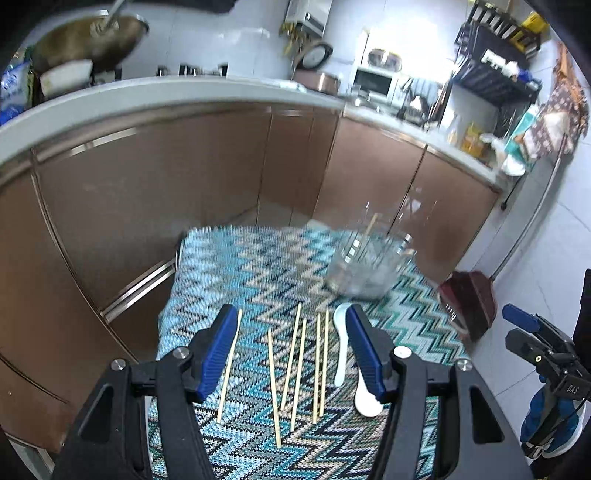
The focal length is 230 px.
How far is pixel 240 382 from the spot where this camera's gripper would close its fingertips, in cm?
22.2

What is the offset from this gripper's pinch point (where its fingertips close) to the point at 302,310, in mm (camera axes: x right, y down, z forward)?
(18, 75, 262)

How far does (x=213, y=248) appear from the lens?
466 mm

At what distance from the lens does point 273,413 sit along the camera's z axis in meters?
0.245

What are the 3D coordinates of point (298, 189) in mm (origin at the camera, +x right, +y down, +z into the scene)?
(25, -259, 968)

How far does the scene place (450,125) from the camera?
1.068 metres

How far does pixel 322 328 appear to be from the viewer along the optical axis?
0.369 metres

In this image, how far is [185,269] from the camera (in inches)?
16.01

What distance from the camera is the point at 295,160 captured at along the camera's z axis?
0.802 metres

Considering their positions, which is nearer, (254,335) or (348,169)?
(254,335)

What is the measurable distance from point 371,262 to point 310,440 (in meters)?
0.296

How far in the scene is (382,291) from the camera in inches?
16.58

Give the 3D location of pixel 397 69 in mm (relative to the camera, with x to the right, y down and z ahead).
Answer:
(712, -1214, 1058)

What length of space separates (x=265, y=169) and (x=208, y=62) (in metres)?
0.696

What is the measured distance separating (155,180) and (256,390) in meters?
0.377

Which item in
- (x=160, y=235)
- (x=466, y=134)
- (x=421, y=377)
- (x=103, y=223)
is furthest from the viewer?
(x=466, y=134)

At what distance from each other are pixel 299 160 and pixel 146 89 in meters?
0.665

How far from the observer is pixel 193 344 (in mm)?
79

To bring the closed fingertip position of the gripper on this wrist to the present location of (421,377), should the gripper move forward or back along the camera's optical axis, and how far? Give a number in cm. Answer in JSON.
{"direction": "back", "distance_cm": 7.0}

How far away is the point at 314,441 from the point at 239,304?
0.831 feet

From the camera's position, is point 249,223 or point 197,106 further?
point 249,223

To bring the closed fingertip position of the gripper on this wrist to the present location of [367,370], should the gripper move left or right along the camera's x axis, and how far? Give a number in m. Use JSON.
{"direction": "right", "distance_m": 0.031}

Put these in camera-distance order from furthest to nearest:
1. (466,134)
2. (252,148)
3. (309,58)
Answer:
1. (309,58)
2. (466,134)
3. (252,148)

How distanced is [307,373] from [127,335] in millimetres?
420

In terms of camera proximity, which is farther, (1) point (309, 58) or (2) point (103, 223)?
(1) point (309, 58)

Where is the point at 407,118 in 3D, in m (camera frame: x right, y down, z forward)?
(0.757, -0.854, 1.173)

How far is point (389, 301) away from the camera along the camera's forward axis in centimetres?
44.4
